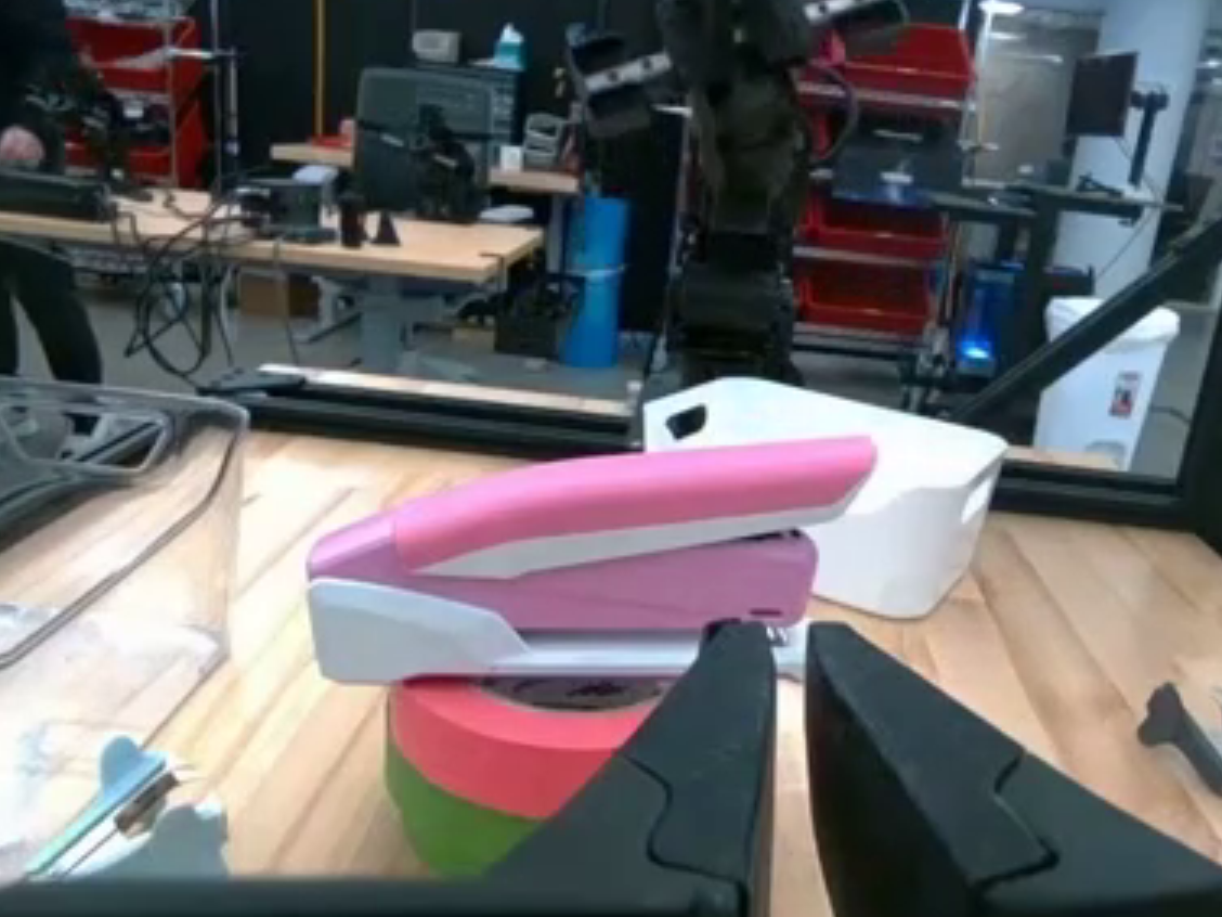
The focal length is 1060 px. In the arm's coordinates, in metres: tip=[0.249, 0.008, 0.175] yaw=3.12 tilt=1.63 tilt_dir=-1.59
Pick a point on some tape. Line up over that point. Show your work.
Tape: at (528, 739)
Spot straight below the gripper: below the image
Offset right in the image ≈ -0.047 m
Offset up in the image ≈ 0.170 m
Image right, in the arm's axes = (cos(yaw), sin(yaw)) = (cos(3.12), sin(3.12)) = (-1.000, 0.022)
Image up, in the arm's axes = (-sin(yaw), cos(yaw)) = (-0.022, -1.000)
Move = offset right × image right + offset up × image up = -0.047 × (-1.000, 0.022) + 0.170 × (-0.022, -1.000) = (0.043, -0.171) m
Target = tip + move = (0.249, 0.008) + (0.043, -0.171) = (0.292, -0.163) m
Length of the move = √(0.043² + (-0.171)²) = 0.176 m
Lined up to begin with (within 0.02 m)? 0.176 ≥ 0.02, so no
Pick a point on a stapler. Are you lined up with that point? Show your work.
Stapler: at (593, 541)
Spot straight below the gripper: below the image
Offset right in the image ≈ -0.034 m
Offset up in the image ≈ 0.187 m
Image right, in the arm's axes = (cos(yaw), sin(yaw)) = (cos(3.12), sin(3.12)) = (-1.000, 0.022)
Image up, in the arm's axes = (-sin(yaw), cos(yaw)) = (-0.022, -1.000)
Move = offset right × image right + offset up × image up = -0.034 × (-1.000, 0.022) + 0.187 × (-0.022, -1.000) = (0.030, -0.188) m
Target = tip + move = (0.249, 0.008) + (0.030, -0.188) = (0.279, -0.180) m
Length of the move = √(0.030² + (-0.188)²) = 0.190 m
Lined up (within 0.02 m)? 0.190 ≥ 0.02, so no
